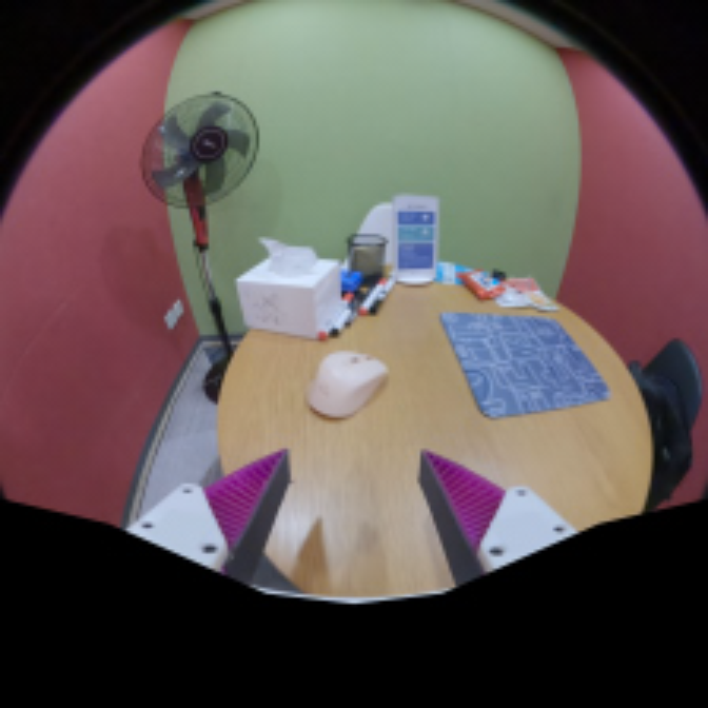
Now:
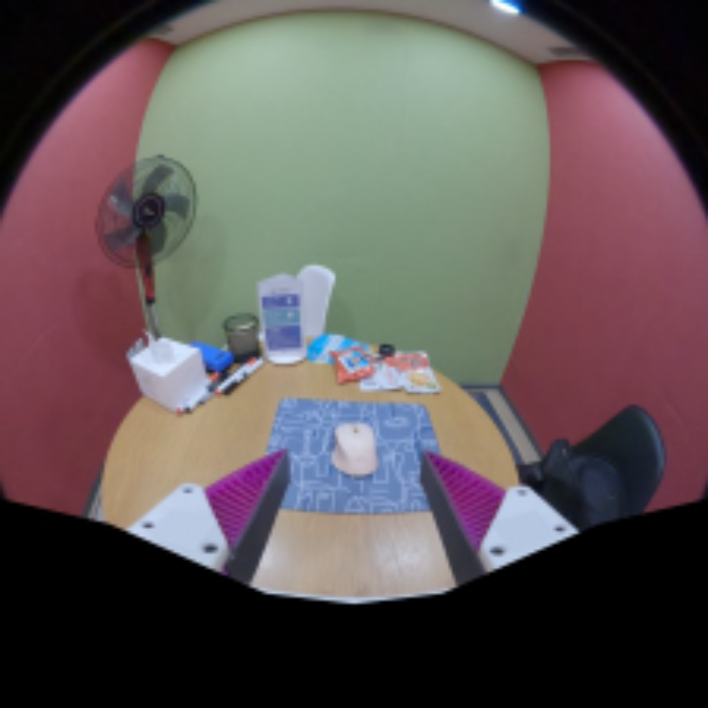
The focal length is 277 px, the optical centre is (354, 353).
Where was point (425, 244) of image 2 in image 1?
[482, 190]
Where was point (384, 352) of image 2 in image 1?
[498, 277]
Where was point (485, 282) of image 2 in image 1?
[534, 229]
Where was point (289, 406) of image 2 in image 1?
[451, 320]
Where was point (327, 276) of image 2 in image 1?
hidden
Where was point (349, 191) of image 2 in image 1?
[410, 136]
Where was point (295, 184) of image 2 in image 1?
[355, 129]
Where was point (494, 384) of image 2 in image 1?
hidden
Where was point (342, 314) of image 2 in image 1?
hidden
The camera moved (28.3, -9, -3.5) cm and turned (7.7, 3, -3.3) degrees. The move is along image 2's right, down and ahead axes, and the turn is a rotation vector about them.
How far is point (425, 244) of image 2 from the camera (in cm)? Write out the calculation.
Same point in image 1: (482, 190)
Lens distortion: too large to triangulate
Depth by eye ≈ 130.4 cm
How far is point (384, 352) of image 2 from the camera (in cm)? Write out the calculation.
Same point in image 1: (498, 277)
Lens distortion: too large to triangulate
Depth by eye ≈ 72.3 cm
